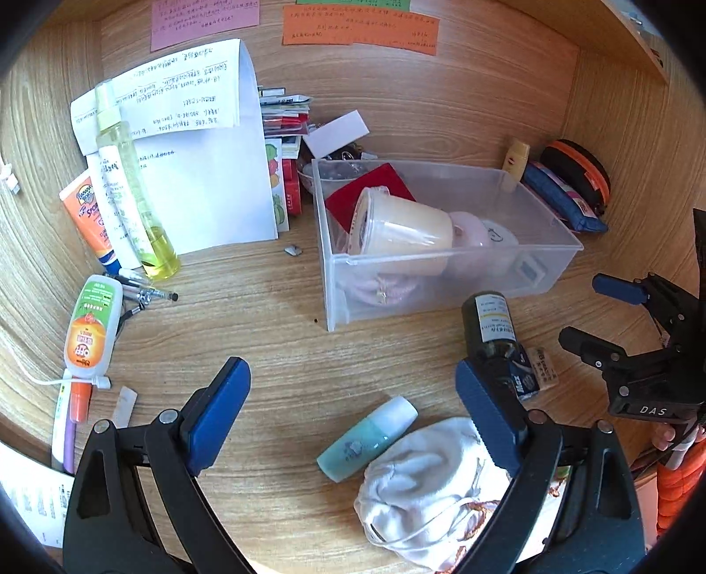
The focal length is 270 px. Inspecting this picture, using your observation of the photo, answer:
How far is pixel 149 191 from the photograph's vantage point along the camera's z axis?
20.9cm

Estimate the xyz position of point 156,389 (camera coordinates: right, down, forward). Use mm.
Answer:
(-159, 84, 164)

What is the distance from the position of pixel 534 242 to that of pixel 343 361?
259mm

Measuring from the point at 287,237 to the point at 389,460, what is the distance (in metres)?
0.244

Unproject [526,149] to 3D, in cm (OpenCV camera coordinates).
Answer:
(28.7, -22.7, 34.2)

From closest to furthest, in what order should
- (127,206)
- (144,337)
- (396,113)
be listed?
(127,206) < (144,337) < (396,113)

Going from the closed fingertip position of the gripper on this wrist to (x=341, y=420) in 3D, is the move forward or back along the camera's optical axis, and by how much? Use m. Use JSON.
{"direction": "forward", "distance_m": 0.036}

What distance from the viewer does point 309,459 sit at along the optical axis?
14.6cm

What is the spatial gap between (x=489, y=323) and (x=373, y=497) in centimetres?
13.9

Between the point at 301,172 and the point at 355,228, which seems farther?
the point at 301,172

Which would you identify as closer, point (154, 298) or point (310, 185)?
point (154, 298)

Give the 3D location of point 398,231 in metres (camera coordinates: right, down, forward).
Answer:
(0.029, -0.035, 0.172)

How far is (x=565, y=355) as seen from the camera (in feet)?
0.651

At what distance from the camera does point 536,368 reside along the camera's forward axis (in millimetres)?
180

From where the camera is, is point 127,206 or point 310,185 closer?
point 127,206

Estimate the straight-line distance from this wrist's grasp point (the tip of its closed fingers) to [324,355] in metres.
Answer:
0.075

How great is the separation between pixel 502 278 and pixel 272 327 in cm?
20.2

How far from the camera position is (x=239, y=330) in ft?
0.692

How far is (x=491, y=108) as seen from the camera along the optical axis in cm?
33.5

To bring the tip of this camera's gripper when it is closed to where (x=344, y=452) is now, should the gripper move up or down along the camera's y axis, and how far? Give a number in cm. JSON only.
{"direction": "down", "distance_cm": 6.5}

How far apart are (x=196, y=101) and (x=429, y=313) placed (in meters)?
0.259

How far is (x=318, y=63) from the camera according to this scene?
0.259 metres

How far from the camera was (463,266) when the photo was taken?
18.8 centimetres

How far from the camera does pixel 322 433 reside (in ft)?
0.523

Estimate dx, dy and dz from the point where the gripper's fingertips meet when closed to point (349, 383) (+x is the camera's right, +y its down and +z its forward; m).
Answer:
(-0.003, 0.035, 0.056)

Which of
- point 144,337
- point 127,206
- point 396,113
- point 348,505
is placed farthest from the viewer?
point 396,113

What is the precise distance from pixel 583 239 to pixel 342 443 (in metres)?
0.490
